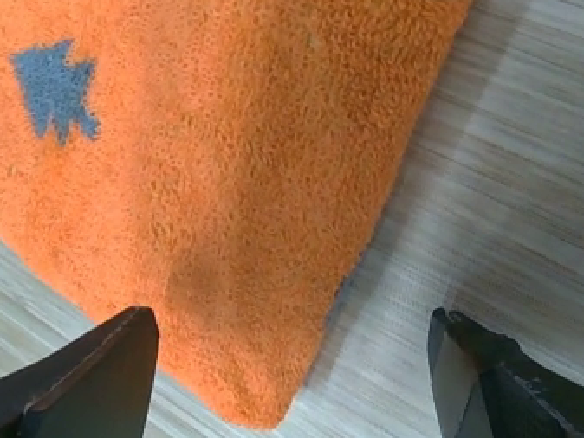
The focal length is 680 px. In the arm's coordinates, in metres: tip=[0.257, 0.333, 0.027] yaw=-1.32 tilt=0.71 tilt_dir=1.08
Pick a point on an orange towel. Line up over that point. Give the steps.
Orange towel: pixel (160, 47)
Going straight down, the gripper lands at: (291, 328)
Offset right in the image ≈ -0.029 m
Offset up in the image ≈ 0.058 m
Image right, in the arm's axes = (cos(yaw), sin(yaw)) = (cos(-1.32), sin(-1.32)) = (0.248, -0.969)
Image up, in the arm's axes = (-sin(yaw), cos(yaw)) = (0.969, 0.248)
Move = offset right * image right + offset up * image up = -0.029 * (0.248, -0.969) + 0.058 * (0.969, 0.248) = (0.049, 0.042) m
New position = tip + move = (0.257, 0.333) + (0.049, 0.042) = (0.306, 0.375) m
Length of the move = sqrt(0.049^2 + 0.042^2) = 0.065 m
Already lined up (within 0.02 m)? 0.065 >= 0.02, so no
